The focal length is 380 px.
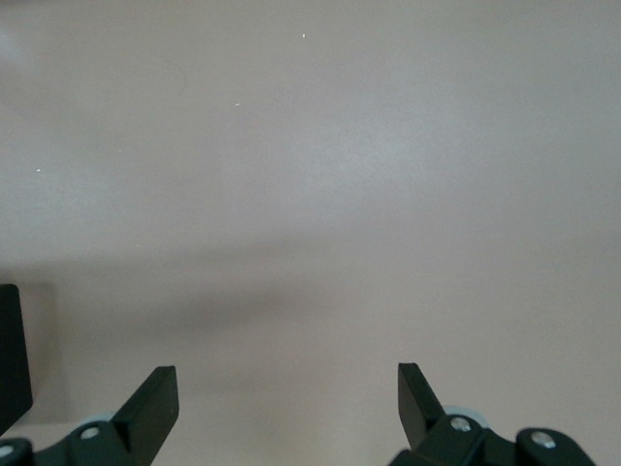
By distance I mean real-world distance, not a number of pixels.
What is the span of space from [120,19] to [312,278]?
507 millimetres

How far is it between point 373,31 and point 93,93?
1.484ft

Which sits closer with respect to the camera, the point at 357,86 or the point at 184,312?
the point at 357,86

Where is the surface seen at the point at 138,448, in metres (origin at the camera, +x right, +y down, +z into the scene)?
(-0.056, 0.069, 0.120)

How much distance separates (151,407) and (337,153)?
52.0 cm

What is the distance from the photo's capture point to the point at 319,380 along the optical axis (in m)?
0.640

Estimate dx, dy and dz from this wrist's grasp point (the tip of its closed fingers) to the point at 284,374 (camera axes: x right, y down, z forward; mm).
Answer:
(-37, 179, 476)

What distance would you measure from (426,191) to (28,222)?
65.5cm

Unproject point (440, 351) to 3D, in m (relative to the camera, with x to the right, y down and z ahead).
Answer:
(0.215, 0.199, 0.634)

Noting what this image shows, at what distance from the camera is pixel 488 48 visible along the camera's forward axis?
1.907 ft

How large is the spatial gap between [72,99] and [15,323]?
377 millimetres

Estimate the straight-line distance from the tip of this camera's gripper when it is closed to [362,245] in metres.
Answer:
0.464

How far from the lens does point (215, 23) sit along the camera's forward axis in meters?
0.580

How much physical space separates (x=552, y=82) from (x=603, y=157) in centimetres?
14.7

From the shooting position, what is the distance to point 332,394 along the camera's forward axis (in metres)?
0.643

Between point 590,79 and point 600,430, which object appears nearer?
point 590,79

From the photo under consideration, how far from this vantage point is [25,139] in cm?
60.0

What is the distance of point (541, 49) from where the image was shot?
1.905ft

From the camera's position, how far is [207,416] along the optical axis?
0.647 m

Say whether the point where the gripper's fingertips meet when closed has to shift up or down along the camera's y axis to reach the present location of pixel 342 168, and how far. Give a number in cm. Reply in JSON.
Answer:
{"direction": "up", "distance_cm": 16.6}

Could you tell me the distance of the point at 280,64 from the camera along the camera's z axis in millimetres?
587

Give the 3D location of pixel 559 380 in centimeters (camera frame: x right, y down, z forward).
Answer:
(42.3, 25.0, 63.8)

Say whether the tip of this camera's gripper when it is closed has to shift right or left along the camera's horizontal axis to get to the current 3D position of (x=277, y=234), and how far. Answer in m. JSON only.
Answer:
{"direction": "left", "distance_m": 0.048}

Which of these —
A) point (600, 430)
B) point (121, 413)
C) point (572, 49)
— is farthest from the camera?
point (600, 430)

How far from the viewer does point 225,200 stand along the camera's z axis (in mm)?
610

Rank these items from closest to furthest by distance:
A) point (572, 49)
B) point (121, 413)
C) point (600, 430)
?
point (121, 413), point (572, 49), point (600, 430)
